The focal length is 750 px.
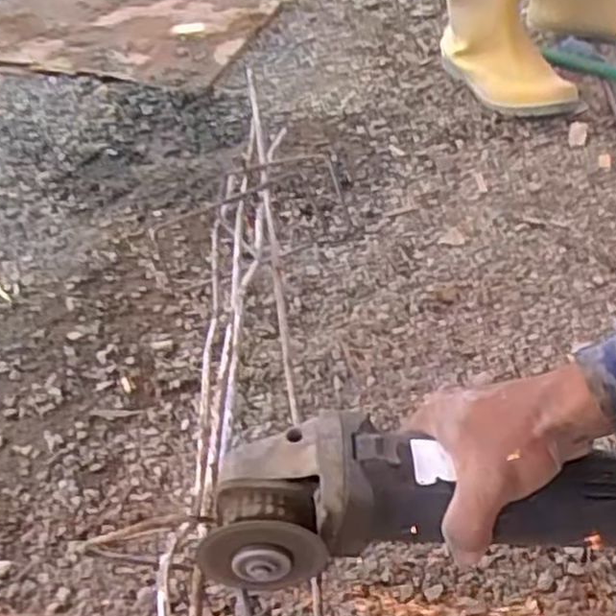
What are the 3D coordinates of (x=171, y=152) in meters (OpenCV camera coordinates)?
(-0.173, -0.197, 1.007)

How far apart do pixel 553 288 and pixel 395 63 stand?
0.593 meters

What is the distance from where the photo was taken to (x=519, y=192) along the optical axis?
0.942 metres

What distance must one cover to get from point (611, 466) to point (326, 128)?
0.737 meters

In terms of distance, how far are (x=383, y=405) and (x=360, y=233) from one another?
27.4 cm

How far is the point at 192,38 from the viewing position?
1219 millimetres

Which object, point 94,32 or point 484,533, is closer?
point 484,533

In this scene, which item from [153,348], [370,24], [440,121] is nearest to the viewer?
[153,348]

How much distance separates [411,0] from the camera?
1.478 m

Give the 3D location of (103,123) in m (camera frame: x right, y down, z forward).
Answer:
(-0.266, -0.239, 1.040)

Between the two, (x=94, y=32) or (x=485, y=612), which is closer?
(x=485, y=612)

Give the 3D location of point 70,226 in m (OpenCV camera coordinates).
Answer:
(-0.261, -0.087, 0.870)

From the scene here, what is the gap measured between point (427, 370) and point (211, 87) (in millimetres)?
621

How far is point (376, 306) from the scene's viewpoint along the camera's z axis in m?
0.765

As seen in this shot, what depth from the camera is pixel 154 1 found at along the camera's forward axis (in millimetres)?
1325

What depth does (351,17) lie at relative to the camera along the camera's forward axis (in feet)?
4.571

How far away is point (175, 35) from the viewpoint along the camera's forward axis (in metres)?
1.229

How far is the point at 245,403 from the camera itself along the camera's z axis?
66.1 centimetres

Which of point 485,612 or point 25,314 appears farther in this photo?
point 25,314

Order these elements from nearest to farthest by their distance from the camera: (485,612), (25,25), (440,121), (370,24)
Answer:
(485,612) → (440,121) → (25,25) → (370,24)

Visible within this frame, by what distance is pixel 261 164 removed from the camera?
0.721 meters

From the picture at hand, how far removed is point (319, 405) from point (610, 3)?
1.005 m

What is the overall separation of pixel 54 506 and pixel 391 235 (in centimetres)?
46.9
